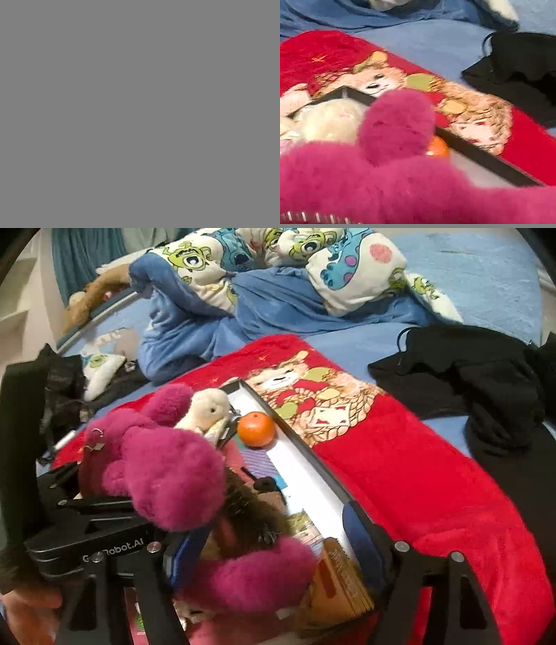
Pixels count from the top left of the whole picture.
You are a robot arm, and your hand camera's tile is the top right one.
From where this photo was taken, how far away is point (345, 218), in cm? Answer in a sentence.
From the viewpoint of this photo, point (345, 218) is 5.0cm away.

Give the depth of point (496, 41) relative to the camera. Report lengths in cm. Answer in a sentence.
In this image, the depth of point (496, 41) is roughly 44.1cm.

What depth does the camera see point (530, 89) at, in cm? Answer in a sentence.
Point (530, 89) lies at roughly 37.2cm from the camera.

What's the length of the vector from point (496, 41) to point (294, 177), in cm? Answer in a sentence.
From point (496, 41) to point (294, 177) it is 45.4cm.

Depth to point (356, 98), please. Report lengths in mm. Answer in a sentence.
The estimated depth of point (356, 98) from the camera is 250mm.

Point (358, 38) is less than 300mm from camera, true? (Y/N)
N

